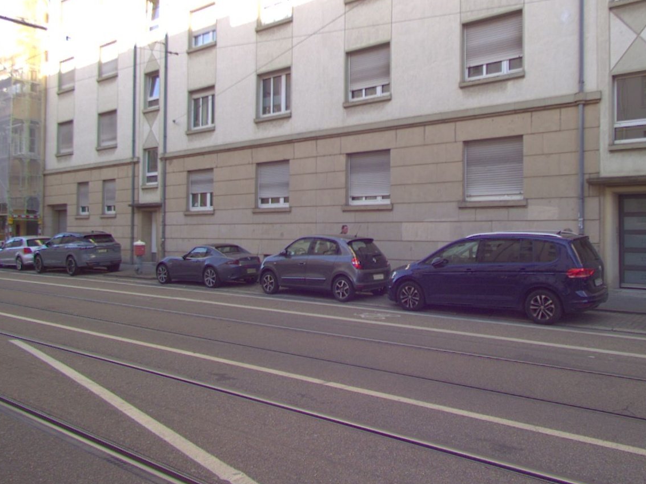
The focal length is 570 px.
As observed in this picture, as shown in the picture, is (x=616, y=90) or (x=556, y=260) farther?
(x=616, y=90)

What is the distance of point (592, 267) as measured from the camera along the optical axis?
9.95m

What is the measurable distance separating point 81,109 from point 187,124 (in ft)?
29.2

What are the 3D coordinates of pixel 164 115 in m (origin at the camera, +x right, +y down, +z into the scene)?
(-6.73, -5.27, 24.32)

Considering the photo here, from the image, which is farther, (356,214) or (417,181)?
(356,214)

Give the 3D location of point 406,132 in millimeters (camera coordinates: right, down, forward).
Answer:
(2472, -3149, 16618)

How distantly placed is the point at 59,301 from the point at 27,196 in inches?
817

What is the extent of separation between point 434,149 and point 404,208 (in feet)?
6.29

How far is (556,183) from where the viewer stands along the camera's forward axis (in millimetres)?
13856

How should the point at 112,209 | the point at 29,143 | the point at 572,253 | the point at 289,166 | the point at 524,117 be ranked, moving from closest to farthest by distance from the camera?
the point at 572,253
the point at 524,117
the point at 289,166
the point at 112,209
the point at 29,143

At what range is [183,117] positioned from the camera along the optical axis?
77.7 feet

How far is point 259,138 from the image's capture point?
20.7 m

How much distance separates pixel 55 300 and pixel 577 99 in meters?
13.0

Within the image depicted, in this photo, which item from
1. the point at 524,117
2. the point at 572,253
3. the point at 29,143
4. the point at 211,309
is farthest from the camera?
the point at 29,143

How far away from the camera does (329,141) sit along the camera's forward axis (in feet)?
60.7

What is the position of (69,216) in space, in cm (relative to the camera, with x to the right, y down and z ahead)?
(-1304, -130, 2981)

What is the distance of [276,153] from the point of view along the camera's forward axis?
792 inches

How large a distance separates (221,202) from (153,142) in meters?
5.43

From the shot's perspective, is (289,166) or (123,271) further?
(123,271)

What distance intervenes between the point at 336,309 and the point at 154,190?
50.4ft

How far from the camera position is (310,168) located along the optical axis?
1907 cm

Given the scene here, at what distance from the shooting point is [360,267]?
13417 mm

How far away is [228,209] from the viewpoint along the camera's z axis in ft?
71.4
